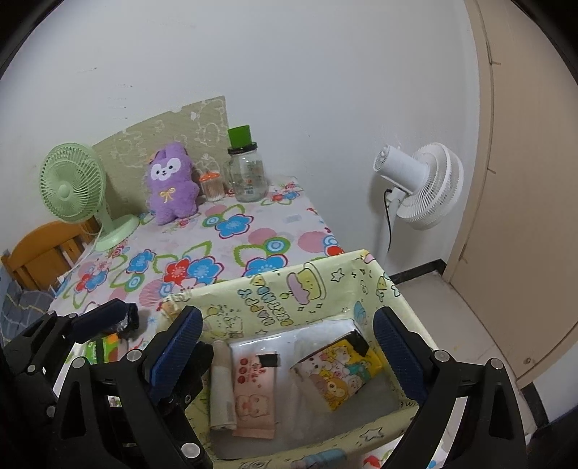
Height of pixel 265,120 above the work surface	18 cm
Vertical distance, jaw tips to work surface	12 cm
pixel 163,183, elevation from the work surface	10 cm
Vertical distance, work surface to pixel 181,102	29 cm
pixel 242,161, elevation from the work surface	11 cm
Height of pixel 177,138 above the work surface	19 cm
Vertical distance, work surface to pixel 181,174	10 cm
